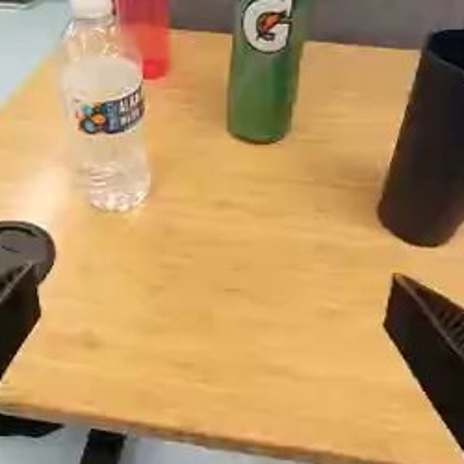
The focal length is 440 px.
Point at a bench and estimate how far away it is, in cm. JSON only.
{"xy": [214, 336], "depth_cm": 31.8}
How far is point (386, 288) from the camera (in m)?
0.355
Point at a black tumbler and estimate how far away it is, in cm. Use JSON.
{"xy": [459, 143], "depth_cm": 31.2}
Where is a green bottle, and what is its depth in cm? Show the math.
Pixel: (266, 64)
Endpoints: (235, 26), (307, 31)
Size in the image = √((307 − 235)² + (31 − 26)²) = 72 px
Real size ≈ 6.8 cm
Distance = focal length × real size / size in the image = 440 × 6.8 / 72 = 41.6 cm
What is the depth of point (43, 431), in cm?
91.8
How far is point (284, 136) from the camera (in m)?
0.507
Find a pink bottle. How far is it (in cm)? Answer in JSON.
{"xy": [143, 13], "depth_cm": 54.4}
